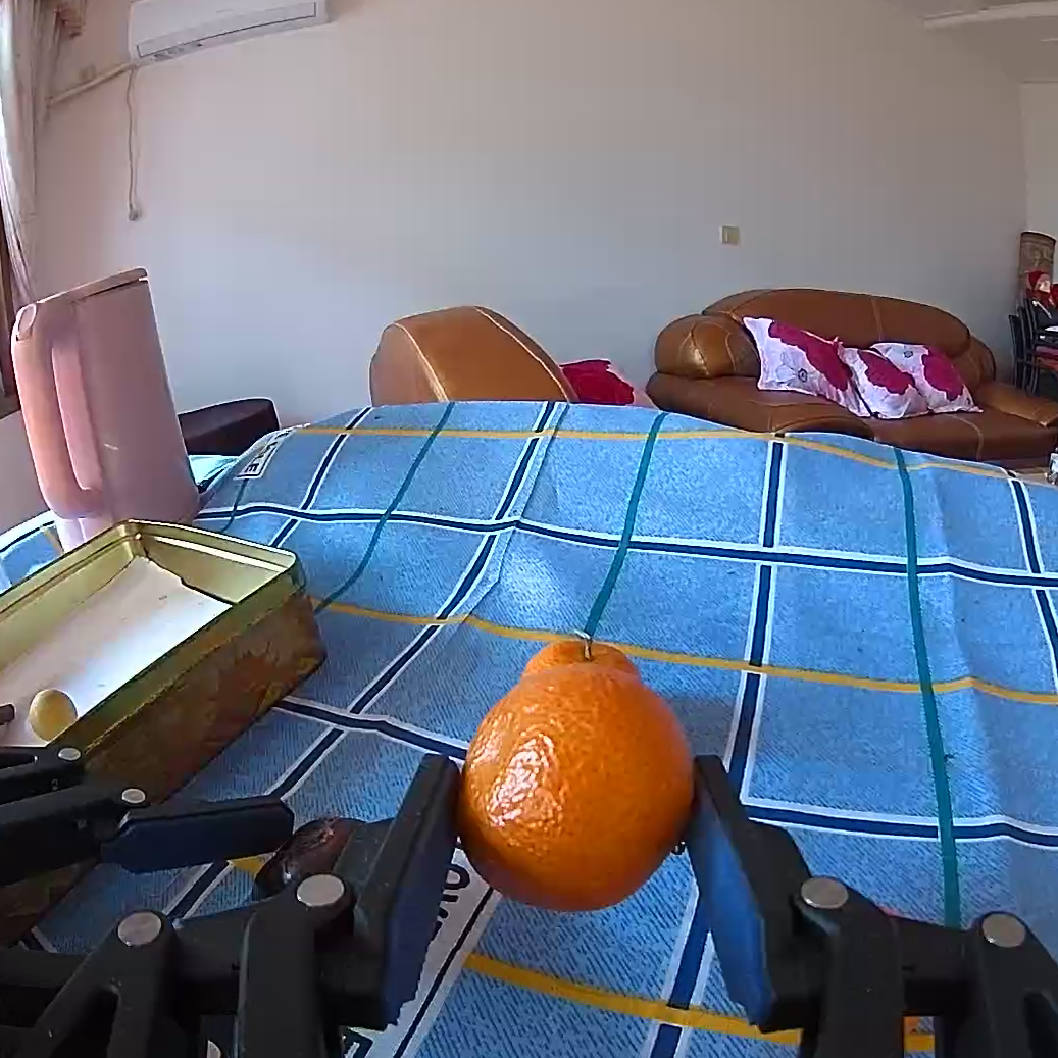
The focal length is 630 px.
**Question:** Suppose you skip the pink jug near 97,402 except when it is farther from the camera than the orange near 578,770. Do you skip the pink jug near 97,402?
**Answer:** No

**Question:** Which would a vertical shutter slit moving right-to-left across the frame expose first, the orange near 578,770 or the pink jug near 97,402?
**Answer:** The orange

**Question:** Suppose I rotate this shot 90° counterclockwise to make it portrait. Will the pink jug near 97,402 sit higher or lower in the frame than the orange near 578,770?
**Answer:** Lower

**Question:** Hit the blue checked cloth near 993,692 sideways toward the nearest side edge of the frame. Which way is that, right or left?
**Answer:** Right

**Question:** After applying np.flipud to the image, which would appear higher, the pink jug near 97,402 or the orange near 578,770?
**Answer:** The orange

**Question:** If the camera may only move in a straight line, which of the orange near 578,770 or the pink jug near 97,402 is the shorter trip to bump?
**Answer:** The orange

